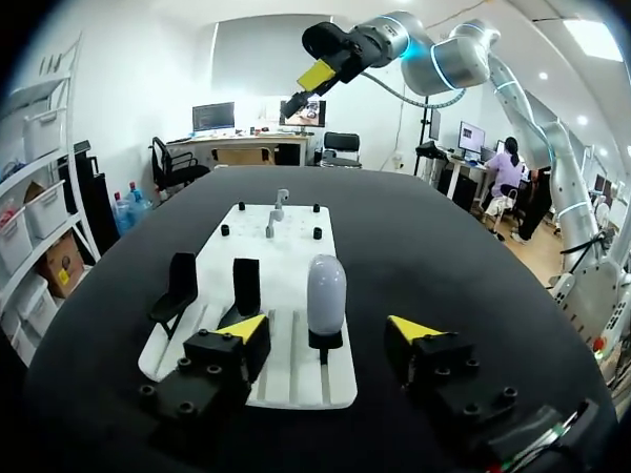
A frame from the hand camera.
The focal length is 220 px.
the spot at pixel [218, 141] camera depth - 1.94 metres.
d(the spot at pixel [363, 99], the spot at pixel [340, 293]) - 2.88 metres.
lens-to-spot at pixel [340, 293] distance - 0.13 metres.
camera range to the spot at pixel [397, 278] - 0.22 metres.
